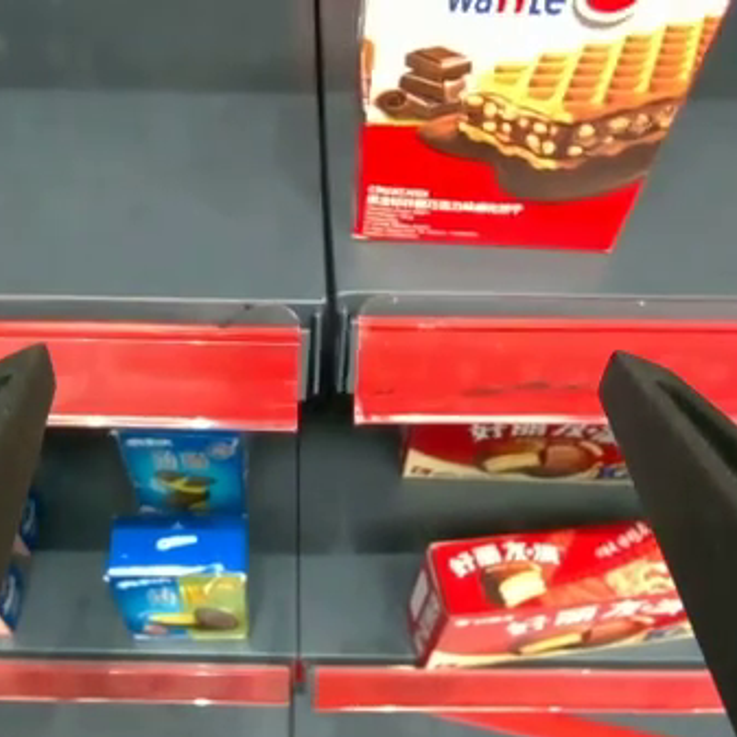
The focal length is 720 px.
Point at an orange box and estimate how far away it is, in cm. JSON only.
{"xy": [525, 90], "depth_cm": 23.1}
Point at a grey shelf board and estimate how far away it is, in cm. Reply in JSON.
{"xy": [1, 156], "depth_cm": 30.9}
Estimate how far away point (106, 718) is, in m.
0.628
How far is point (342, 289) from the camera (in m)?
0.268
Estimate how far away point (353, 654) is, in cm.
59.0
